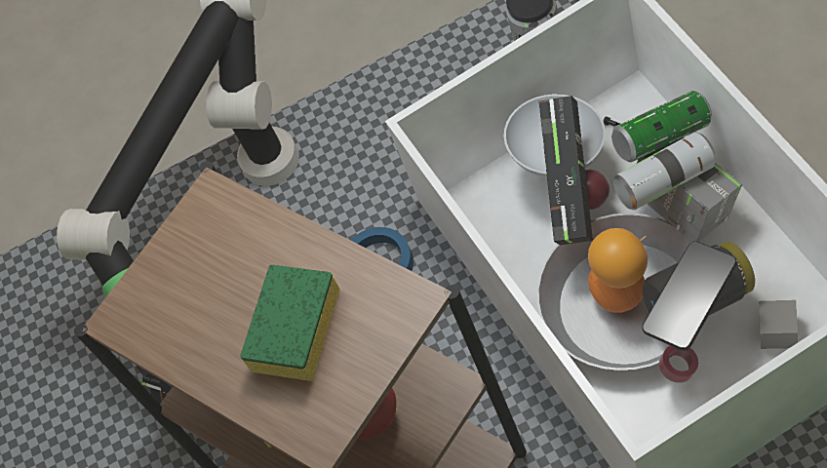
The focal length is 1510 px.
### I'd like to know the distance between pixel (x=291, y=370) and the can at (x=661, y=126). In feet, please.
approximately 2 feet

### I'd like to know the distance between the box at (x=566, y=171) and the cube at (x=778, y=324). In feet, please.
approximately 1 foot

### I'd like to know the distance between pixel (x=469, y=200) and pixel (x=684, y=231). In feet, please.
approximately 1 foot

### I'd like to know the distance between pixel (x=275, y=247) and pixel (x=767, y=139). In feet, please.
approximately 2 feet

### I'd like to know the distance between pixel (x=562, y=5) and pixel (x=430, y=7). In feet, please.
approximately 3 feet

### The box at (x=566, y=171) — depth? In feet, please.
approximately 7 feet

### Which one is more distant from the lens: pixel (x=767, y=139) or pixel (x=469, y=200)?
pixel (x=469, y=200)

